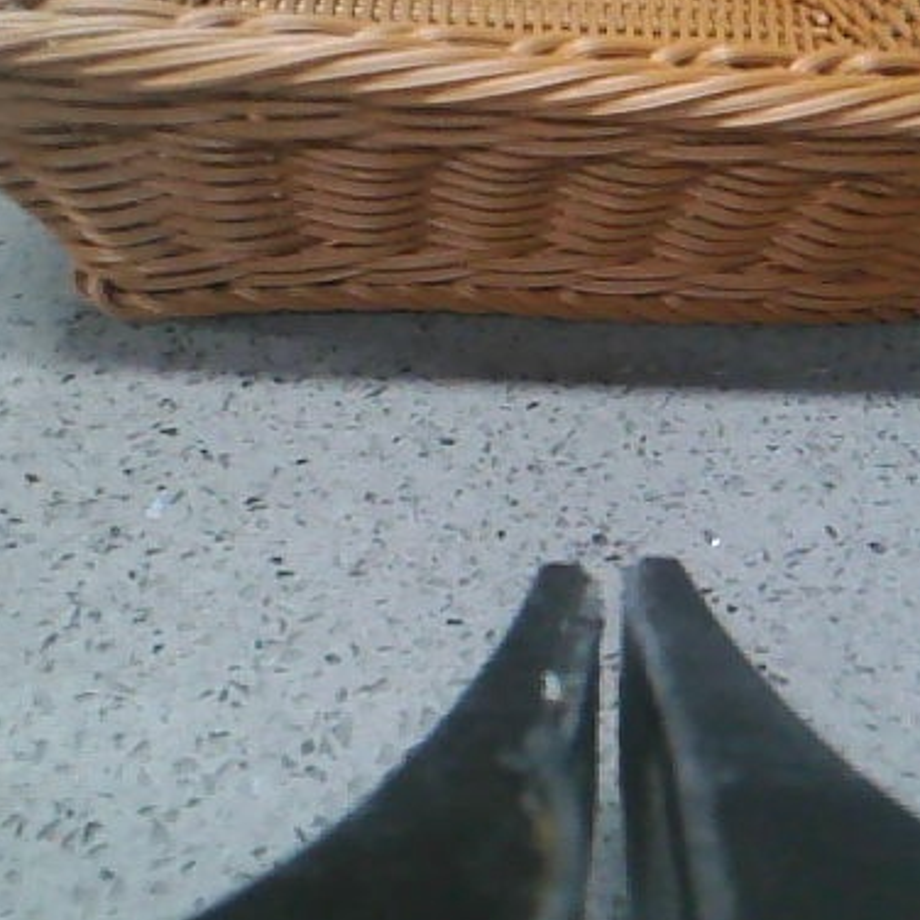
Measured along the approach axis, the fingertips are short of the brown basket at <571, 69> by 7.8 cm.
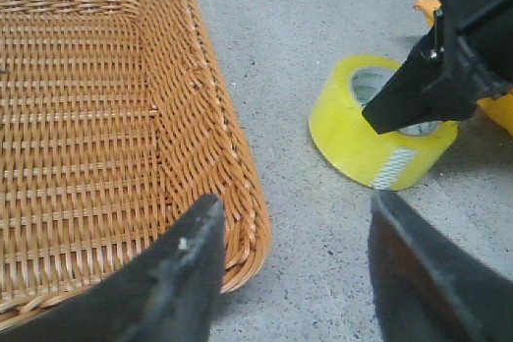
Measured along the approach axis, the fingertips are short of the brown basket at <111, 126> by 21.9 cm.
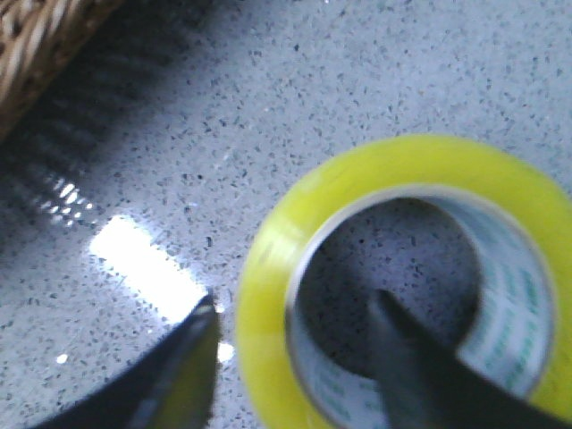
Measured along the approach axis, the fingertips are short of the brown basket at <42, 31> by 4.6 cm.
